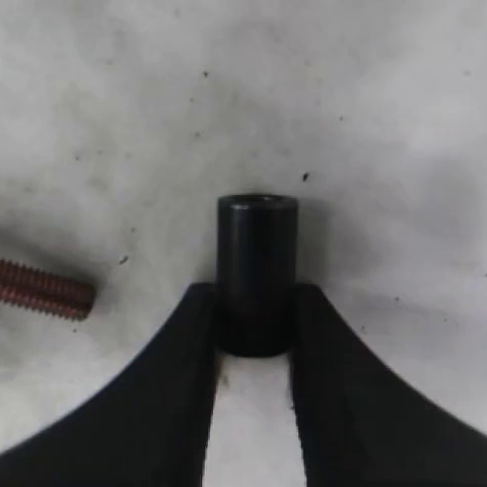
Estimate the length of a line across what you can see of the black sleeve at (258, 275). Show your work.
Physical span ≈ 1.7 cm
Edge pixels: (216, 274), (295, 276)
Span in the image = √((295 − 216)² + (276 − 274)²) = 79 px
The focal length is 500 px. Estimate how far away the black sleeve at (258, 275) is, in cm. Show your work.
Depth = focal length × physical span ÷ span in the image = 500 × 1.7 ÷ 79 = 10.8 cm
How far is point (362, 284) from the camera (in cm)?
12.1
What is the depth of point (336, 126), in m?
0.116
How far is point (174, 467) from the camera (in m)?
0.064
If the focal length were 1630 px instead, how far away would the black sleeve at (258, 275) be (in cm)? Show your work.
Depth = focal length × physical span ÷ span in the image = 1630 × 1.7 ÷ 79 = 35.1 cm
